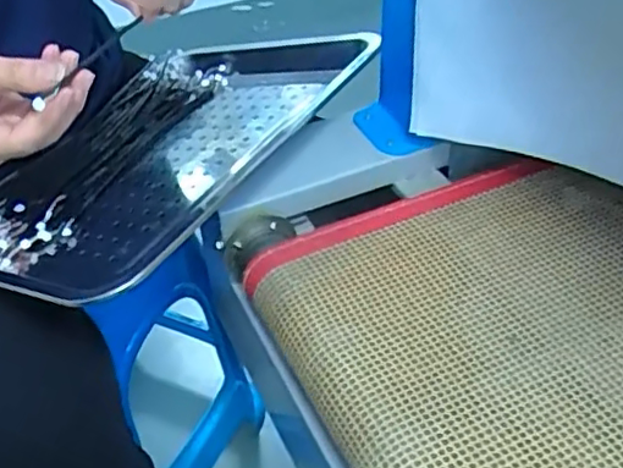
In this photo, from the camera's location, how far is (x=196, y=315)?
3.564 ft

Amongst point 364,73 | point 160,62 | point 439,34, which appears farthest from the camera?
point 160,62

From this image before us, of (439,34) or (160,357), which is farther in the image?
(160,357)

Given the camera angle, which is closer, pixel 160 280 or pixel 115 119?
pixel 115 119

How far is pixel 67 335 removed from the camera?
23.57 inches

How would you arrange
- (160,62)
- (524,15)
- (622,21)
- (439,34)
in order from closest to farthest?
(622,21) → (524,15) → (439,34) → (160,62)

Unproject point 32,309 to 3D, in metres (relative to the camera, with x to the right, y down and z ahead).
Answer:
(-0.240, 0.065, 0.603)

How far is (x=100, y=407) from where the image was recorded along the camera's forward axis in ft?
1.876

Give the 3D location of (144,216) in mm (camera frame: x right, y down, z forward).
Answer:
(-133, -14, 566)

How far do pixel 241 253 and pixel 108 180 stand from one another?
140mm

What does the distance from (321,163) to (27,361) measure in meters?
0.292

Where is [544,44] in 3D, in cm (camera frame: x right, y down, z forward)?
(16.3, -13.3, 52.4)

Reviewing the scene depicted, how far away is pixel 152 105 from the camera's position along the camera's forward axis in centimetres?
72.5

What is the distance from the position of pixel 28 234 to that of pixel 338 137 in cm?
27.8

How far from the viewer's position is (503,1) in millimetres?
524

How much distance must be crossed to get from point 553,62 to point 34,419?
0.468 meters

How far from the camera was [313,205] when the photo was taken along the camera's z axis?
0.606 m

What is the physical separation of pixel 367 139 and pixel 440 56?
95mm

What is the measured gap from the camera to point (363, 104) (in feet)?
2.162

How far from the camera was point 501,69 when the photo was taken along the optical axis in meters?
0.558

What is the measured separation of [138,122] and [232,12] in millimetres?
1346

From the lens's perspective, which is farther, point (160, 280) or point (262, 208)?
point (160, 280)

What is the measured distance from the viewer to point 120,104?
71.3 centimetres
